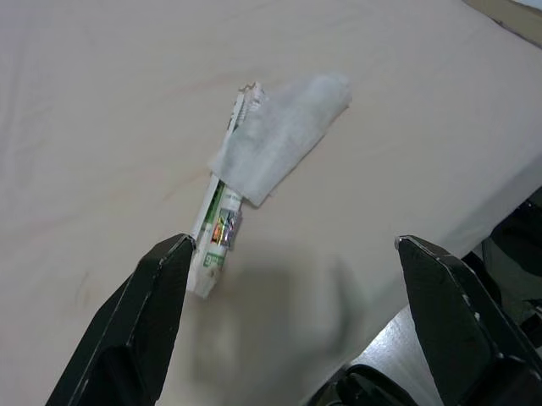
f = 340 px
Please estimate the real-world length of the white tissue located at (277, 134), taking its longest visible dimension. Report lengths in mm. Approximately 117 mm.
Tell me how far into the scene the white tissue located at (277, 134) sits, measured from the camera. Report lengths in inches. The camera is 9.7 in from the white tissue located at (277, 134).
